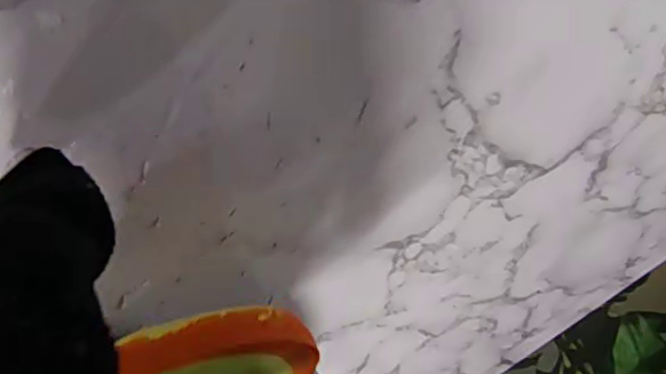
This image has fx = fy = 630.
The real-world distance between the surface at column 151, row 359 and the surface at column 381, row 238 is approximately 4.2 in.
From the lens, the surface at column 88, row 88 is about 4.5 in away.
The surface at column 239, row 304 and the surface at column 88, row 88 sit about 4.2 in from each other.
